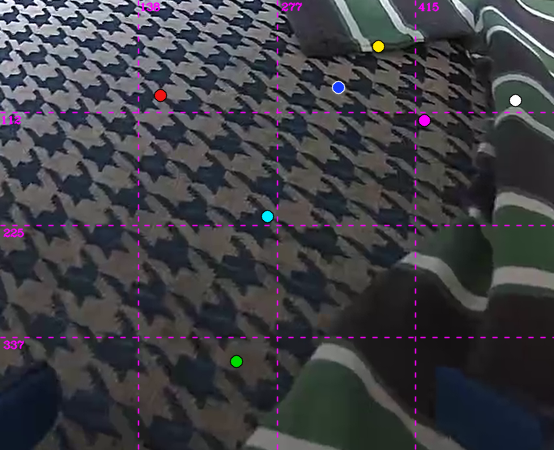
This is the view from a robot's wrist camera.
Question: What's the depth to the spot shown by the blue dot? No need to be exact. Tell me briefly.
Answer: 30 cm from the camera.

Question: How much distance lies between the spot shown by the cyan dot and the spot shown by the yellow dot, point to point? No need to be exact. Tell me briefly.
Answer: 14 cm

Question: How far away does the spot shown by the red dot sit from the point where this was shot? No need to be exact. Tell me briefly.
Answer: 28 cm, roughly.

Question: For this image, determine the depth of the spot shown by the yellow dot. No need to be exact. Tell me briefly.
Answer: It's roughly 31 cm from the lens.

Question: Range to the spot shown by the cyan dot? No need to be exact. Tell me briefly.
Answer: 23 cm.

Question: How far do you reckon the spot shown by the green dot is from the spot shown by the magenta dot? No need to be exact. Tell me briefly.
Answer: Close to 16 cm.

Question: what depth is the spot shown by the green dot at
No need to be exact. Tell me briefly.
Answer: Close to 18 cm.

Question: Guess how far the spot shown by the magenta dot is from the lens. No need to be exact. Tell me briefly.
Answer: Roughly 28 cm.

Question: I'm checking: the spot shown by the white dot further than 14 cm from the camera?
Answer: yes

